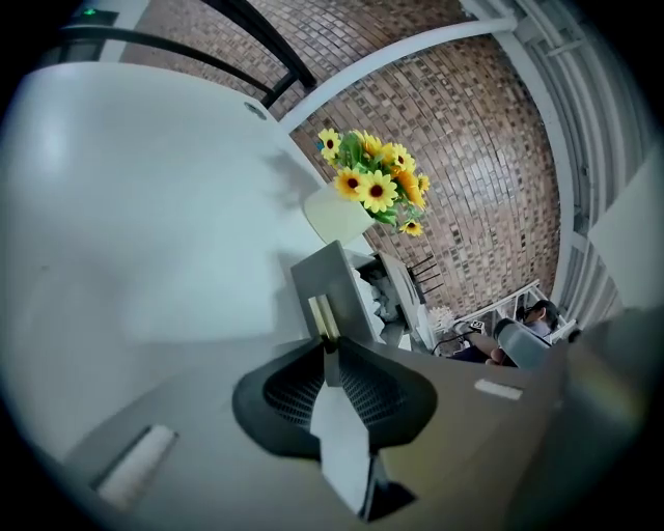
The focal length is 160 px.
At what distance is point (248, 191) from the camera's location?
0.150 metres

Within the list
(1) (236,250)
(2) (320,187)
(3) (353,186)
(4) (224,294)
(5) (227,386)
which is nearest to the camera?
(5) (227,386)

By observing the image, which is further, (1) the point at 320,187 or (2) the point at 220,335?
(1) the point at 320,187

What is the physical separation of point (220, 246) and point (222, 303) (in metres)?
0.043

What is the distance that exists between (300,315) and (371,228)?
1039 mm

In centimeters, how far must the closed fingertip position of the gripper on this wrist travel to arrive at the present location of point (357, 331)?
1.2

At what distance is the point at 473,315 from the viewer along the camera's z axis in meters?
1.248

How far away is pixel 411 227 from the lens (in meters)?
0.211

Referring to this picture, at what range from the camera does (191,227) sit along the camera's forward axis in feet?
0.288

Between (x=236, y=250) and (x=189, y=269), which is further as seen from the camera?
(x=236, y=250)

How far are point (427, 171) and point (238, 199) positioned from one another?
1.093 metres

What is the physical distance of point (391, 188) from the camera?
130 mm

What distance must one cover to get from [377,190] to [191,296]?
6.52 inches

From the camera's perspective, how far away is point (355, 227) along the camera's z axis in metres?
0.219

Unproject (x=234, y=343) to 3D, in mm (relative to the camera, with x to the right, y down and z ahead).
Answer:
(-61, 50, 84)

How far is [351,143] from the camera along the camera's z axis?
16.5 centimetres

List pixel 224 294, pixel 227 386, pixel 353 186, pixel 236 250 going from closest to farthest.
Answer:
pixel 227 386
pixel 224 294
pixel 236 250
pixel 353 186

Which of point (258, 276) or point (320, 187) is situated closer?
point (258, 276)

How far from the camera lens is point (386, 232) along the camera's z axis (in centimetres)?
107.4

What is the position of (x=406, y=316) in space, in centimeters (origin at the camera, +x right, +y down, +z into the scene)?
(8.8, 6.2, 17.1)

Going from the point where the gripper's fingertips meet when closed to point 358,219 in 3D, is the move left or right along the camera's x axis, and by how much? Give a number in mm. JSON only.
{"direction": "right", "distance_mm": 28}

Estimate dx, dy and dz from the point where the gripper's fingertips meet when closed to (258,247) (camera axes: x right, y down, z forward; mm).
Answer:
(-74, -69, 23)

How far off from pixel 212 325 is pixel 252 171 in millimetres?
180

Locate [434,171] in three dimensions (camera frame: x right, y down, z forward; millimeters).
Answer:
(639, -584, 795)

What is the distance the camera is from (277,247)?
0.502ft

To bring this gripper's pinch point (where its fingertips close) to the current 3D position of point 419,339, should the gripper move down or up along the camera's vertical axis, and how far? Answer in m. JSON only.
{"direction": "down", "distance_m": 0.334}

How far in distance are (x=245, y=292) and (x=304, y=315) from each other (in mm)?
58
